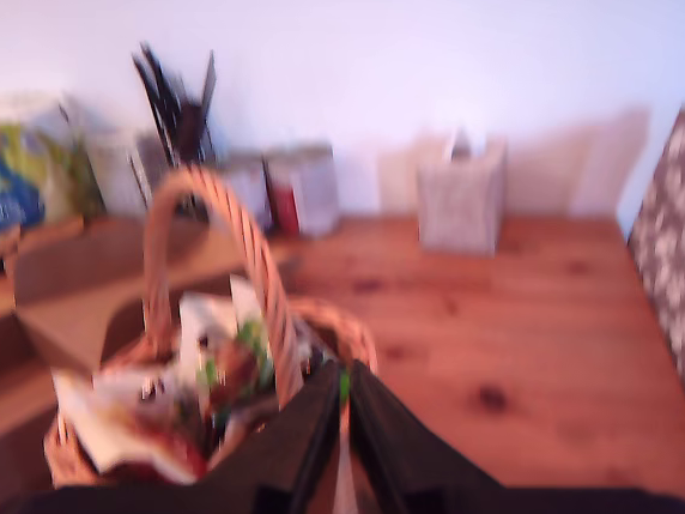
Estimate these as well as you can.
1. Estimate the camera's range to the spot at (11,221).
roughly 88.3 cm
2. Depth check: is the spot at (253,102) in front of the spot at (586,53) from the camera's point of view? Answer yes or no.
no
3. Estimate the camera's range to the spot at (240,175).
roughly 75.1 cm
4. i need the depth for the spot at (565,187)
roughly 75.8 cm
